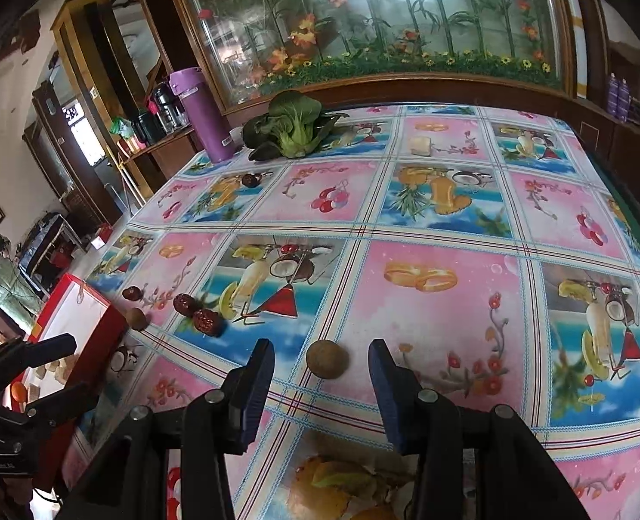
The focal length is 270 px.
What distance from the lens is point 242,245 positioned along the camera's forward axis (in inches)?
10.27

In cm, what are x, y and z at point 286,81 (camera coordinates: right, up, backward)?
(-16.5, 88.9, -109.6)

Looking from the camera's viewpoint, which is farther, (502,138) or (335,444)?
(502,138)

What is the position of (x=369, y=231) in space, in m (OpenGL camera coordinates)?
(0.043, 0.025, -0.227)

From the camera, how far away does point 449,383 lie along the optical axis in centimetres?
12.5

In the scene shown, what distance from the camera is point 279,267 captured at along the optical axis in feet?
0.738

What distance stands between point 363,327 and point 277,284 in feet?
0.265

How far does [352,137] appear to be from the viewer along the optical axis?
39.5 centimetres

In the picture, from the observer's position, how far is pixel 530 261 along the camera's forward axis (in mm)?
161

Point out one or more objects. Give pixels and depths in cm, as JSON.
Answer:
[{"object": "brown longan", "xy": [326, 358], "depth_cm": 14.1}, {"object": "tablecloth", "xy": [431, 226], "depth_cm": 21.3}]

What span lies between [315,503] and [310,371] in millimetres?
82

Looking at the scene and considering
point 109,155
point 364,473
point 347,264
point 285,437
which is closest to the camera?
point 364,473

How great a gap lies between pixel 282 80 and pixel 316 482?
143.1 cm

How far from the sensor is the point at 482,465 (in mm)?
49

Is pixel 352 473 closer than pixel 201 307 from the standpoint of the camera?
Yes

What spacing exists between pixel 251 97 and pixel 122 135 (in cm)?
108.9

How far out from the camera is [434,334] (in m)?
0.149

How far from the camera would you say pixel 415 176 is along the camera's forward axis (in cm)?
27.3
